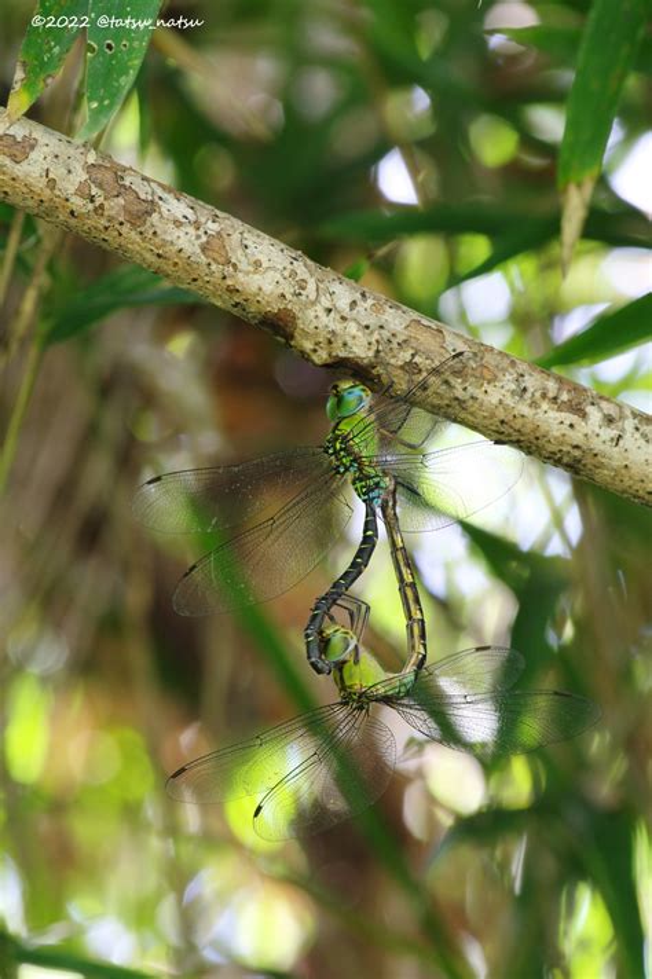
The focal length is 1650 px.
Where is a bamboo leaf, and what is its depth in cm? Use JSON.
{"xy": [112, 300], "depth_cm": 42.1}
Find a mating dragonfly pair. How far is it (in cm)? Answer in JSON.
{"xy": [288, 552], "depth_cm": 42.2}
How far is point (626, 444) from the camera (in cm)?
35.3
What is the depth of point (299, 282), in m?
0.340
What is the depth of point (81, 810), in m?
0.594
